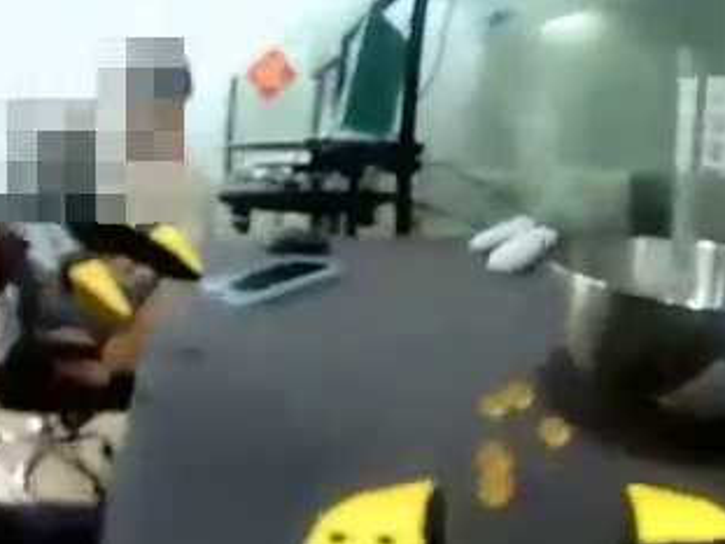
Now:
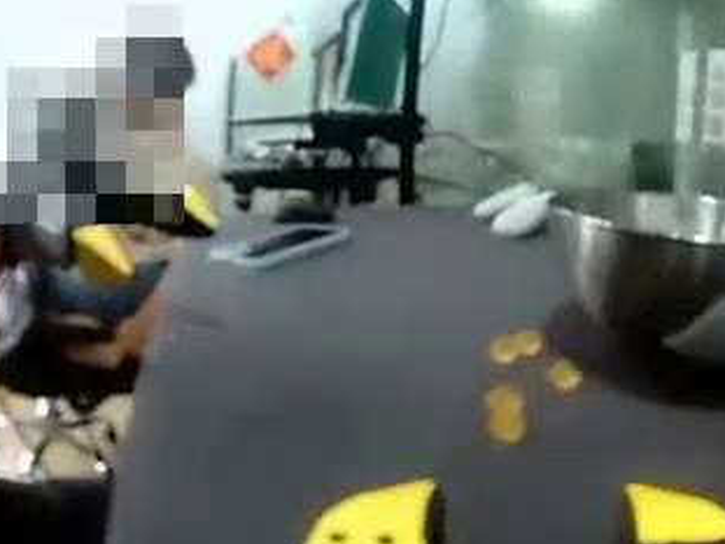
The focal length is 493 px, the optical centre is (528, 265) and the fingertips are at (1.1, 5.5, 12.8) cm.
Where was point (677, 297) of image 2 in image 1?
[671, 357]
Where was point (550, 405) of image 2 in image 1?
[541, 461]
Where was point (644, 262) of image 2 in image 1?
[637, 323]
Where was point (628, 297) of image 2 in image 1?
[620, 355]
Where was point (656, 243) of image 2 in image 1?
[650, 306]
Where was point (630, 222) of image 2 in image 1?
[625, 278]
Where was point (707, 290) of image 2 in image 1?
[702, 352]
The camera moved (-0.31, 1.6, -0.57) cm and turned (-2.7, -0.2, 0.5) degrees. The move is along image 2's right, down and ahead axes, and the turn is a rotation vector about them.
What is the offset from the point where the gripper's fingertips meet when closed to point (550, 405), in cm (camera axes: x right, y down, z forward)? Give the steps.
Match in image 1: (541, 461)
Lens distortion: too large to triangulate
Depth ≈ 23.6 cm
Right of the camera ≈ 1.1 cm
Down from the camera ≈ 6.9 cm
From the fingertips = (right, down, depth) − fingertips = (1.1, 6.9, 23.6) − (1.1, 5.5, 12.8) = (0.0, 1.4, 10.8) cm
Between the fingers? no
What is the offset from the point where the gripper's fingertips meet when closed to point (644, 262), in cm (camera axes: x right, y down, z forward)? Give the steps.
Match in image 1: (637, 323)
Lens distortion: small
With the camera's turn undone = (637, 323) rotated by (2.7, 0.2, -0.5) degrees = (639, 299)
Disparity in y = 299 − 262 = 37 px
Pixels from centre = 299 − 265 = 34 px
Depth = (focal length × move down − pixels from centre × move ahead) ÷ disparity = (493 × 1.6 − 34 × (-0.57)) ÷ 37 = (788.8 − (-19.38)) ÷ 37 = 808.18 ÷ 37 = 21.8 cm
Right of the camera = (x − centre x) × depth ÷ focal length = (644 − 528) × 21.8 ÷ 493 = 5.1 cm
Down from the camera = (y − centre y) × depth ÷ focal length = (262 − 265) × 21.8 ÷ 493 = -0.1 cm
From the fingertips = (right, down, depth) − fingertips = (5.1, -0.1, 21.8) − (1.1, 5.5, 12.8) = (4.0, -5.6, 9.0) cm
Between the fingers? no
